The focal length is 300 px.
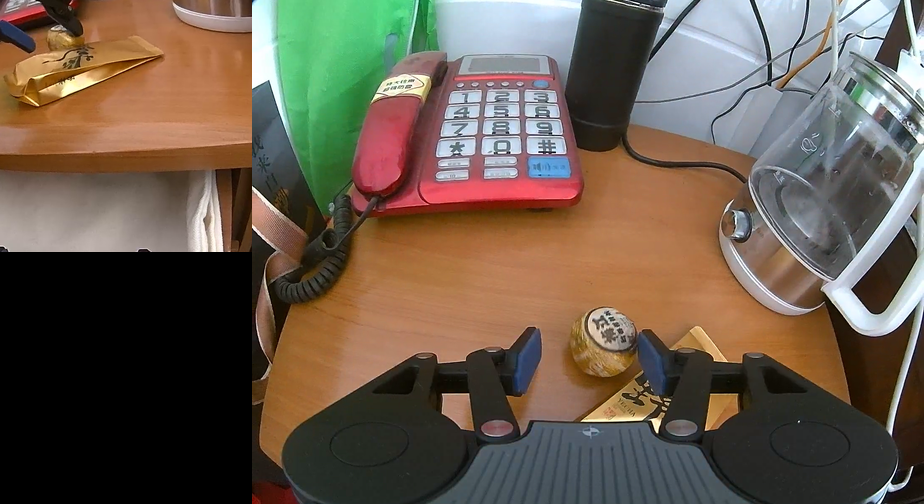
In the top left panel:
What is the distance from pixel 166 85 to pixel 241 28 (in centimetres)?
12.9

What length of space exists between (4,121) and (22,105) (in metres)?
0.023

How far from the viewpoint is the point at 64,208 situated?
351 mm

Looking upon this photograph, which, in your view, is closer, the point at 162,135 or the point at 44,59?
the point at 162,135

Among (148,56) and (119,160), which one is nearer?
(119,160)

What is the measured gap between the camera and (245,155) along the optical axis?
0.206 m

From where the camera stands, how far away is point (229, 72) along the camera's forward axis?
26.0 cm

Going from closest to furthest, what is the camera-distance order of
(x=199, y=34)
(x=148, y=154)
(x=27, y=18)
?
(x=148, y=154)
(x=199, y=34)
(x=27, y=18)

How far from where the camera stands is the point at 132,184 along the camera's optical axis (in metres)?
0.359

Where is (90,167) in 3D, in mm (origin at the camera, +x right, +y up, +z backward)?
(-26, -30, -227)

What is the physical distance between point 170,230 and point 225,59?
17.6cm

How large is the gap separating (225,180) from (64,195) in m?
0.190

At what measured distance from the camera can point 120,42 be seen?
31.0 cm

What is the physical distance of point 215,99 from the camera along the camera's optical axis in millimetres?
234

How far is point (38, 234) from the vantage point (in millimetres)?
334

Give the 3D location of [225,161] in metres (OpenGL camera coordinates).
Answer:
(0.070, -0.022, -0.210)

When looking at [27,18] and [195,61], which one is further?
[27,18]

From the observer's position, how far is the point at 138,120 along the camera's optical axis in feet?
0.749

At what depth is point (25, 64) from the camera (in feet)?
0.913

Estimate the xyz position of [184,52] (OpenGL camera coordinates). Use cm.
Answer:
(5.8, 7.3, -29.7)

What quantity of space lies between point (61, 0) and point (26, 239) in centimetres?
25.9

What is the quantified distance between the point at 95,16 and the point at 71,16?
0.540 feet

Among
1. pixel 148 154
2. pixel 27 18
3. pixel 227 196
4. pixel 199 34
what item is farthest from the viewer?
pixel 27 18
